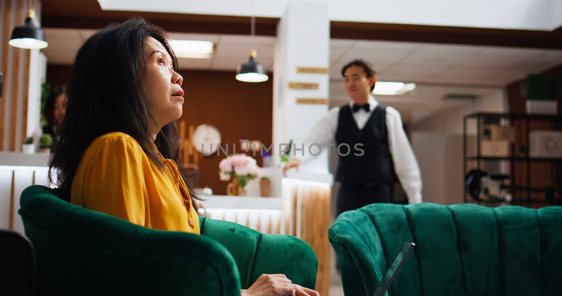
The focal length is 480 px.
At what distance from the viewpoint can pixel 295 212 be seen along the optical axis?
3244 mm

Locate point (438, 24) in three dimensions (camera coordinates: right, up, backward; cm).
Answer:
(184, 144, -565)

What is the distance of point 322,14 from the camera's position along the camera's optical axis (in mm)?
5022

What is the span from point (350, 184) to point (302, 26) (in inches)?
123

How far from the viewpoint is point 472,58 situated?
6872 mm

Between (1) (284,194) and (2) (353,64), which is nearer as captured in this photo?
(2) (353,64)

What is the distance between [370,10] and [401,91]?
10.8 ft

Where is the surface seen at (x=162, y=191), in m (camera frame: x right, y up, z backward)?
(-0.25, -0.09, -1.01)

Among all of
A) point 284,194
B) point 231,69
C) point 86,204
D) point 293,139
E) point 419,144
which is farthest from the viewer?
point 419,144

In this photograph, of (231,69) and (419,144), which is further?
(419,144)

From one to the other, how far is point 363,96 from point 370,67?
115mm

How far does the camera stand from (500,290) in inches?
63.8

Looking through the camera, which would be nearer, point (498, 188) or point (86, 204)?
point (86, 204)

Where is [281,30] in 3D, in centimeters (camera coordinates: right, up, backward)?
(1, 134, -552)

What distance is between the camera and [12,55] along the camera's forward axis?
15.8 ft

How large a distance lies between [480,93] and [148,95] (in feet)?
28.5

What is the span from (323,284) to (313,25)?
2.74m

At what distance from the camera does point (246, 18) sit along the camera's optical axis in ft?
18.7

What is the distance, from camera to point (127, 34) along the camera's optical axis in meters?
1.08

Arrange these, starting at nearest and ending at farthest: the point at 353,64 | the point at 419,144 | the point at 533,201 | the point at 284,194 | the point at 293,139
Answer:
the point at 353,64
the point at 284,194
the point at 293,139
the point at 533,201
the point at 419,144

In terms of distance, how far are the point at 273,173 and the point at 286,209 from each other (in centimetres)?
58

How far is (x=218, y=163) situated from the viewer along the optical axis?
26.7 ft

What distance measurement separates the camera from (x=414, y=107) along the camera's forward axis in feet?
32.3
